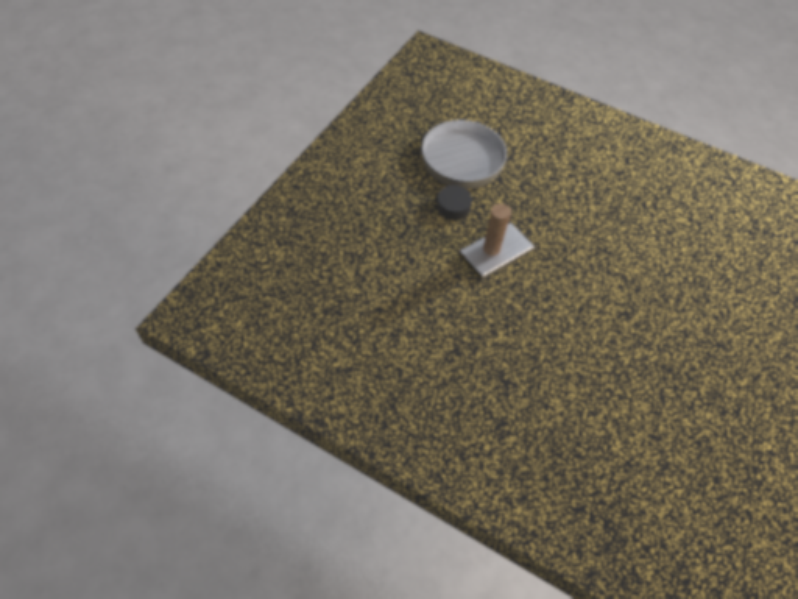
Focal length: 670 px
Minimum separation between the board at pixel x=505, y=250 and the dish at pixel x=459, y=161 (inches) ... 2
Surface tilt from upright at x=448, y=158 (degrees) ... 90
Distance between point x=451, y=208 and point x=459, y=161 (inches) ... 3
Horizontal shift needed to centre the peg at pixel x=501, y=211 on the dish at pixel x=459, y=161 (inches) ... 5
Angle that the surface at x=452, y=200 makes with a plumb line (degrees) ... 89
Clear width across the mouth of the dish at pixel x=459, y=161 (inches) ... 3
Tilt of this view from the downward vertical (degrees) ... 33
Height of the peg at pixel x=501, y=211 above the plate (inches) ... 2
